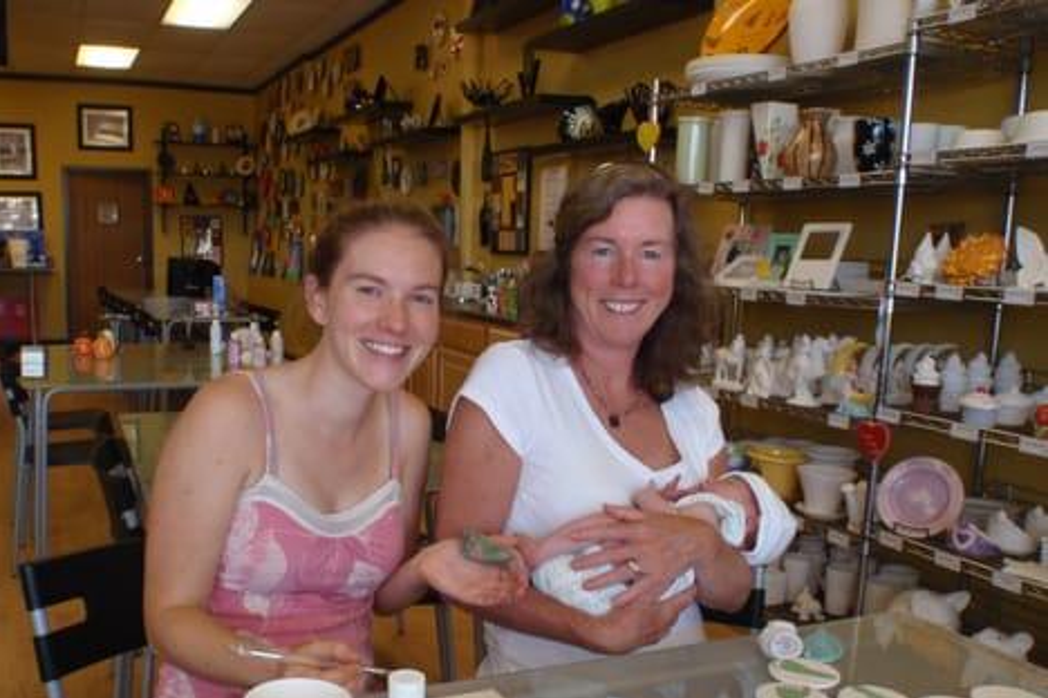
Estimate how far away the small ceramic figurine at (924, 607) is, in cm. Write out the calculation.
Opposite edges: (891, 602), (960, 625)
Actual size ≈ 20.1 cm
Size in pixels = √((960 − 891)² + (625 − 602)²) = 73 px
Focal length ≈ 1040 px
Distance from the camera = focal length × actual size / size in pixels = 1040 × 20.1 / 73 = 286.4 cm
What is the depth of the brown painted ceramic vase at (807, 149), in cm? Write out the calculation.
Opposite edges: (807, 108), (807, 181)
Actual size ≈ 21.8 cm
Size in pixels = 181 − 108 = 73 px
Distance from the camera = focal length × actual size / size in pixels = 1040 × 21.8 / 73 = 310.6 cm
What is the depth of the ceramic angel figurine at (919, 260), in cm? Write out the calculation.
Opposite edges: (931, 232), (911, 281)
Actual size ≈ 14.6 cm
Size in pixels = √((931 − 911)² + (281 − 232)²) = 53 px
Distance from the camera = focal length × actual size / size in pixels = 1040 × 14.6 / 53 = 286.5 cm
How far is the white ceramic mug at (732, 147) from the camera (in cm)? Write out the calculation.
Opposite edges: (732, 109), (731, 185)
Actual size ≈ 25.1 cm
Size in pixels = √((732 − 731)² + (185 − 109)²) = 76 px
Distance from the camera = focal length × actual size / size in pixels = 1040 × 25.1 / 76 = 343.5 cm
